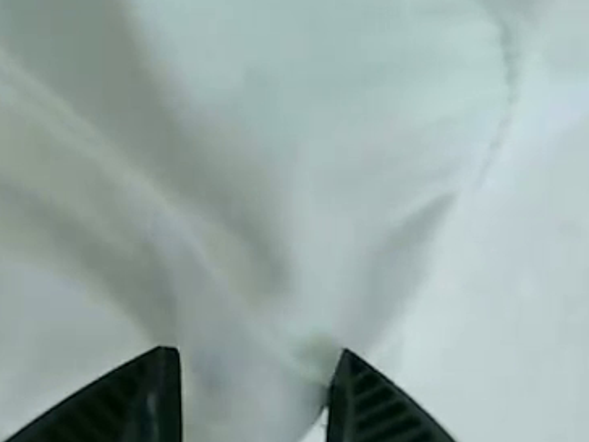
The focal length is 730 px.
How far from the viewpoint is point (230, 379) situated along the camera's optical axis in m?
0.146

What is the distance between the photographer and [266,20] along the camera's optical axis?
132 millimetres

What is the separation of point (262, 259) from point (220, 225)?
0.011 m

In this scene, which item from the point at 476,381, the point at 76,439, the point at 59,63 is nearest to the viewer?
the point at 76,439

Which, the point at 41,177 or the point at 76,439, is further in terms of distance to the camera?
the point at 41,177

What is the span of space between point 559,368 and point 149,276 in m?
0.090

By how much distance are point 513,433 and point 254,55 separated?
0.100 meters

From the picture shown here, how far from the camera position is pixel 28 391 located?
0.144 meters

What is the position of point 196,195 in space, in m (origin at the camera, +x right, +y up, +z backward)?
(-0.019, 0.005, -0.138)

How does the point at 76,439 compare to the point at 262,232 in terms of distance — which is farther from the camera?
the point at 262,232

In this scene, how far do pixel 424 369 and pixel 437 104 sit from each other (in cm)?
5.6

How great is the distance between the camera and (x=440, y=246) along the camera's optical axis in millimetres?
151

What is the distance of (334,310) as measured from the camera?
0.148 metres

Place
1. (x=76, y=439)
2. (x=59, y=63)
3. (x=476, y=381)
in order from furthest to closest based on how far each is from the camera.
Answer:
(x=476, y=381) → (x=59, y=63) → (x=76, y=439)

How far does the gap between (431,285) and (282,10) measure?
0.205ft

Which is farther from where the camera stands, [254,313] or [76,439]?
[254,313]

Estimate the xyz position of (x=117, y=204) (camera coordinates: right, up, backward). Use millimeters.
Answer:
(-33, 3, -136)

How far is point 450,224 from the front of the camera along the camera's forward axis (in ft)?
0.492

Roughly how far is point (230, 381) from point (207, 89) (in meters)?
0.058

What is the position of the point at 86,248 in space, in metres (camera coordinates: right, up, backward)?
(-0.040, -0.005, -0.137)

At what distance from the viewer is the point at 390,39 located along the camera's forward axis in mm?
137

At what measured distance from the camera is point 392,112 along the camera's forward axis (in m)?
0.140

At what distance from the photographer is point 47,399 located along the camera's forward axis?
14.5 cm
